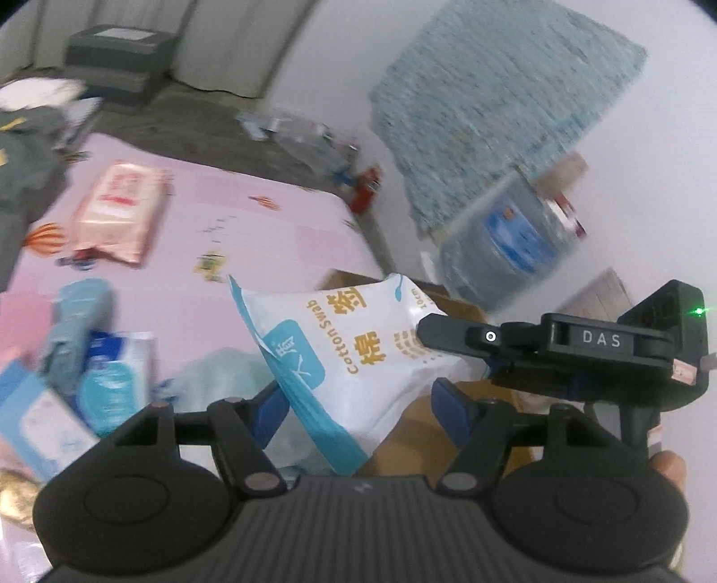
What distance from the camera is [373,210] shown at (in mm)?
1797

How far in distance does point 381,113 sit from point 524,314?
55.65 inches

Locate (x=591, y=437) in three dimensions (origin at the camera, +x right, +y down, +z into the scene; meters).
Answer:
(0.063, 0.037, 0.071)

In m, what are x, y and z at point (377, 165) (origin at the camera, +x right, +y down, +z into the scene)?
(0.084, -0.785, 1.788)

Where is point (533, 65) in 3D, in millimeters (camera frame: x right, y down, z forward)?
(669, -937, 935)

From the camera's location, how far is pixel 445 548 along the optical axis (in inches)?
1.63

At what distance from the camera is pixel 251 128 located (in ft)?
5.61

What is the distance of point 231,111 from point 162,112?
47.2 cm

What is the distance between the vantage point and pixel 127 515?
4.0 centimetres

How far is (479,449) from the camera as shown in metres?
0.07

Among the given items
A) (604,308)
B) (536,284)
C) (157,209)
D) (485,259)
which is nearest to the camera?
(157,209)

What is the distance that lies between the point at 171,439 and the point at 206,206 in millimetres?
544

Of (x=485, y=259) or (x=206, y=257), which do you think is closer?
(x=206, y=257)

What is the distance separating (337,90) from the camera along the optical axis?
5.915ft

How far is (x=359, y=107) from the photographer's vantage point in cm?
192.0

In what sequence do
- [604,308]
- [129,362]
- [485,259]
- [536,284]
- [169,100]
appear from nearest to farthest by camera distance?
[129,362] < [604,308] < [485,259] < [536,284] < [169,100]

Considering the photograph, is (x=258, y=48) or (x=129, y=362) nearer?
(x=129, y=362)

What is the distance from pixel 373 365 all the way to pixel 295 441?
0.553ft

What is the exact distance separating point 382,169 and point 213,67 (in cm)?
138.9

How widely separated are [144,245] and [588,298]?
2.944ft

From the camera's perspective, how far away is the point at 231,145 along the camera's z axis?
153.1 cm

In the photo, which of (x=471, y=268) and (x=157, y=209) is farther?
(x=471, y=268)

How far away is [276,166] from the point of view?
1.62m
